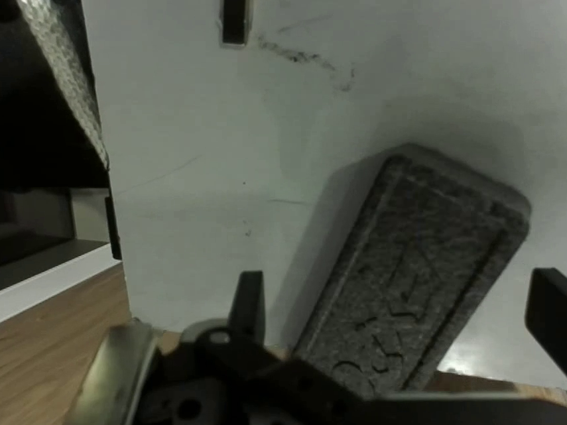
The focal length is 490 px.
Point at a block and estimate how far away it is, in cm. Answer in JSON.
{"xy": [411, 264], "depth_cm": 16.8}
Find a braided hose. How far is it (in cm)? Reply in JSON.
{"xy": [65, 75], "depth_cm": 23.3}
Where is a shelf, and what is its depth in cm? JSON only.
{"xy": [186, 132], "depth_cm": 21.1}
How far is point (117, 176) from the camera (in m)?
0.23
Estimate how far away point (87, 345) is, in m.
0.80
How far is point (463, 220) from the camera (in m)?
0.16
